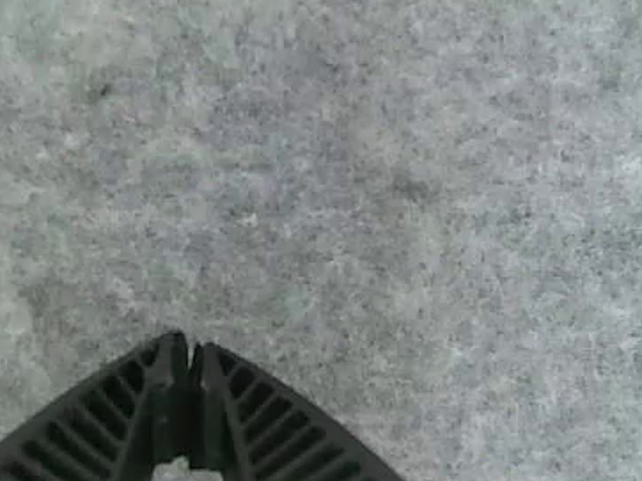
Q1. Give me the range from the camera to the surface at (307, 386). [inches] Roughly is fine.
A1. Close to 6 inches.

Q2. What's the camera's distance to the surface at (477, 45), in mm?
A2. Estimated at 175 millimetres.

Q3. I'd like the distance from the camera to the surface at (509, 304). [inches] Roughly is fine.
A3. Looks like 7 inches.

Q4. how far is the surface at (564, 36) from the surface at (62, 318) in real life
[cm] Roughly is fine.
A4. They're about 12 centimetres apart.

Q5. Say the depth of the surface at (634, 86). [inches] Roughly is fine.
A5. I'd say 7 inches.

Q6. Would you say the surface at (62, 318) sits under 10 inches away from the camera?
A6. Yes

